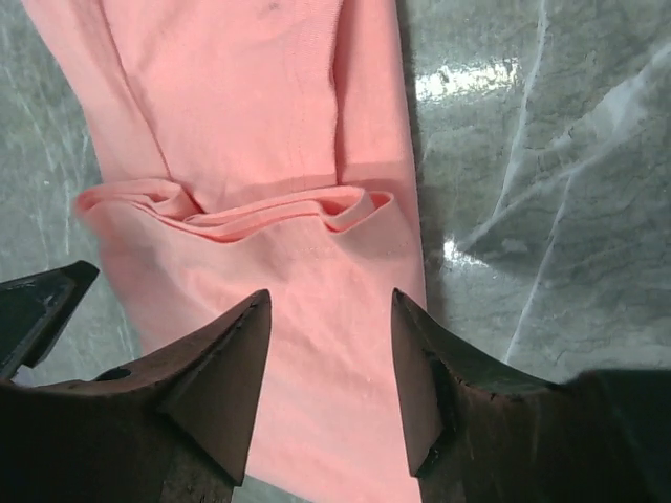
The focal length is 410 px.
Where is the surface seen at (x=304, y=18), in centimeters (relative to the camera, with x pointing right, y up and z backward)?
(-1.5, 8.9, -15.8)

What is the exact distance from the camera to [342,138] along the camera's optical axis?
171mm

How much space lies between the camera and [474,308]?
172 mm

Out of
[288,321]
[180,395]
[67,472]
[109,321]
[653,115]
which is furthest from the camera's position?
[109,321]

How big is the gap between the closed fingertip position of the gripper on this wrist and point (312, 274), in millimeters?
47

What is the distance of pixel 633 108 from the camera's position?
0.121 metres

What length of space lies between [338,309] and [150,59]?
0.166 m

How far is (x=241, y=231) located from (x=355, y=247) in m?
0.060

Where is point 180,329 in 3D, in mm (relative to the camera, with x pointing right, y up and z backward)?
(-109, -54, -275)

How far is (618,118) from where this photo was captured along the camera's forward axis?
124mm

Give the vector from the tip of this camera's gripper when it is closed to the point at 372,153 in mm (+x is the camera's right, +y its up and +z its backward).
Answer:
(17, 57, -18)

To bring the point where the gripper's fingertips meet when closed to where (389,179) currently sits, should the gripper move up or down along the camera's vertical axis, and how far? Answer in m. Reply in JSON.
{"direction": "up", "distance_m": 0.046}

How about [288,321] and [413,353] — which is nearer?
[413,353]

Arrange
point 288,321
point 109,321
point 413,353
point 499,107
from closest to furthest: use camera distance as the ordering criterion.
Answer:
1. point 413,353
2. point 499,107
3. point 288,321
4. point 109,321

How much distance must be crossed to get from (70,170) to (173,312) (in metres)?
0.154

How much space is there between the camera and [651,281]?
5.27 inches

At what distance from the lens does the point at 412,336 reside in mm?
99

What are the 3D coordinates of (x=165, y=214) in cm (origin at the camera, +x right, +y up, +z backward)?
(-9.5, 1.9, -21.9)

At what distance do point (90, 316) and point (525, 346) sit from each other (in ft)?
1.321

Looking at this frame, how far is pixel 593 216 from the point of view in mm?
136

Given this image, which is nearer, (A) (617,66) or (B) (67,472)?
(B) (67,472)

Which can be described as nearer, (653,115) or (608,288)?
(653,115)

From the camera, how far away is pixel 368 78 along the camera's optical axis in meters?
0.157

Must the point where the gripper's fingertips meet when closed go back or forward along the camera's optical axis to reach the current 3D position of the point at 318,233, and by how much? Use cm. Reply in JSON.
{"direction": "forward", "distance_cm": 2.6}

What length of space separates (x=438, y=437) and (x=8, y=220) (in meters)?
0.525

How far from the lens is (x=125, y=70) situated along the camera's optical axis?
224 millimetres

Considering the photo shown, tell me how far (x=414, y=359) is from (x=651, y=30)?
0.112 m
